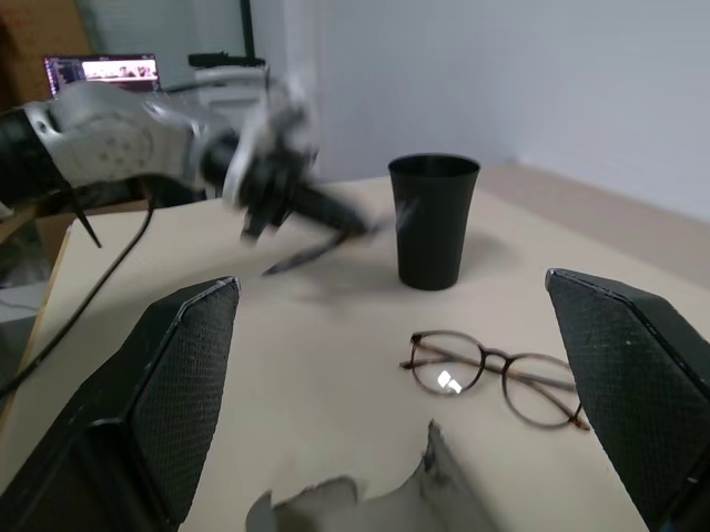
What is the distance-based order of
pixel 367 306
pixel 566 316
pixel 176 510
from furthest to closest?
1. pixel 367 306
2. pixel 566 316
3. pixel 176 510

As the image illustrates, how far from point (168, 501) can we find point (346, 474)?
0.207 meters

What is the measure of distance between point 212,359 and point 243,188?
0.844ft

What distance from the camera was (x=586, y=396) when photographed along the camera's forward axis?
0.085 meters

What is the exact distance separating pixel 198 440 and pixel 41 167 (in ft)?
1.035

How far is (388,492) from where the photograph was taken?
0.240m

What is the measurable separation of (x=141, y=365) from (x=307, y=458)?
0.732 feet

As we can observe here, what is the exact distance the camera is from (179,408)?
0.223 ft

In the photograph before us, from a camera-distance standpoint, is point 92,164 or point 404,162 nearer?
point 92,164

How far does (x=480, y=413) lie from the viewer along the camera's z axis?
0.952 ft

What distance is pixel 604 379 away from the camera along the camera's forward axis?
0.259ft

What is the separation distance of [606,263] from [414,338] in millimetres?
270

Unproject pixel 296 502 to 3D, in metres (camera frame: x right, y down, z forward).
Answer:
(-0.026, 0.112, 0.207)

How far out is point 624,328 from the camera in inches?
2.89

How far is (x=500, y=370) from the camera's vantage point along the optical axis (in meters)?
0.325

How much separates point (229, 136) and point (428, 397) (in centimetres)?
24.7

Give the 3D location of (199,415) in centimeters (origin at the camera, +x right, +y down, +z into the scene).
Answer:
(-2.6, 2.6, 7.5)

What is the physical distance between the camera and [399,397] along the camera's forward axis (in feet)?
1.004

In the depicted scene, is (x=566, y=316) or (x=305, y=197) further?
(x=305, y=197)

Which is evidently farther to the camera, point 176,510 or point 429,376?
point 429,376

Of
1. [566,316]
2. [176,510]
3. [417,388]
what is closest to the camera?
[176,510]

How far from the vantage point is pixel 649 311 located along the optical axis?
0.234 ft

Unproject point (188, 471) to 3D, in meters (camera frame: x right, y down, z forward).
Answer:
(-0.026, 0.033, 0.070)
